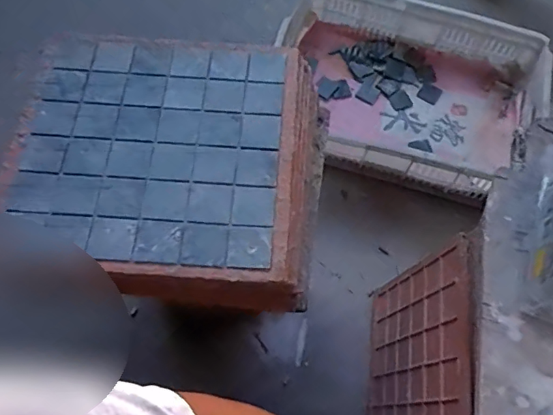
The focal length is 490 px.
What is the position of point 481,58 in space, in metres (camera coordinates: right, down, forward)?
(0.509, -0.370, 1.203)

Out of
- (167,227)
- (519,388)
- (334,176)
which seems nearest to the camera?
(519,388)

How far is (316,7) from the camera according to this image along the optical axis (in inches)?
46.41

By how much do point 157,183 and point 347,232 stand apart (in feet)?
1.877

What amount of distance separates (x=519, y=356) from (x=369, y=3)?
91.7cm

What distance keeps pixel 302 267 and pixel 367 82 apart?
2.376 ft

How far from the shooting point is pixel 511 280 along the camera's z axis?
0.525 metres

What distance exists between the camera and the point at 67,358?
609 mm

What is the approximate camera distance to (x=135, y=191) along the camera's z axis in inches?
23.10

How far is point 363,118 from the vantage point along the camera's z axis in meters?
1.172

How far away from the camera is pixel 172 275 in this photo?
550mm

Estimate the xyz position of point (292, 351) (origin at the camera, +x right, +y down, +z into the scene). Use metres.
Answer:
(0.031, 0.280, 0.956)

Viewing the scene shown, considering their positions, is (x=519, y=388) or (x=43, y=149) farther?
(x=43, y=149)

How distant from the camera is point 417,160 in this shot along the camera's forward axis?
40.43 inches

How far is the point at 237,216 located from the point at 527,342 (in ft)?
1.115

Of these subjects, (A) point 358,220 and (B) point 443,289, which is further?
(A) point 358,220

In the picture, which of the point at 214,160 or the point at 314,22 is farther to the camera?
the point at 314,22

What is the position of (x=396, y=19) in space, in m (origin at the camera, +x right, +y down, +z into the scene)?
(0.291, -0.456, 1.181)

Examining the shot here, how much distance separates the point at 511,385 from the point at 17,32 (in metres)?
1.639

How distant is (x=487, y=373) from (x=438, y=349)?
21.4cm

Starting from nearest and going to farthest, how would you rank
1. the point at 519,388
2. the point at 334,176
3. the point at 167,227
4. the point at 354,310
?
the point at 519,388
the point at 167,227
the point at 354,310
the point at 334,176

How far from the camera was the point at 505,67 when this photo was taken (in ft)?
3.948

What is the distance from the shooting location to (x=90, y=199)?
571mm
